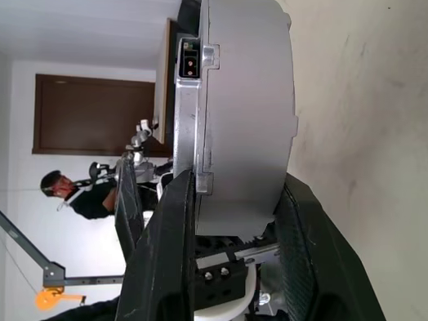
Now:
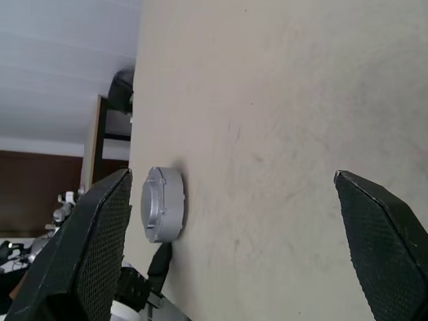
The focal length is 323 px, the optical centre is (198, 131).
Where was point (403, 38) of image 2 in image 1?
out of view
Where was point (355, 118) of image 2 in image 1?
out of view
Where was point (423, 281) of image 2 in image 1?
on the gripper
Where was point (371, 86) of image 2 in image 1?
out of view
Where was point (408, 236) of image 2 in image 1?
on the gripper
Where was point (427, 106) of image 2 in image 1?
out of view
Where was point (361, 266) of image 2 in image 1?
on the gripper
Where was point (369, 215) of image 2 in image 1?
on the gripper
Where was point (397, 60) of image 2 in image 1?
out of view
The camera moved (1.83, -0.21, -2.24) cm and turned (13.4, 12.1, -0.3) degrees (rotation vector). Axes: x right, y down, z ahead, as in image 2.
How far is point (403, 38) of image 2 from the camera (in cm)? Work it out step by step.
In image 1: out of view, so can't triangulate
Depth: about 14.8 cm
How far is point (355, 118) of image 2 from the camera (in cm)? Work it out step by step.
In image 1: out of view, so can't triangulate
Depth: about 16.9 cm
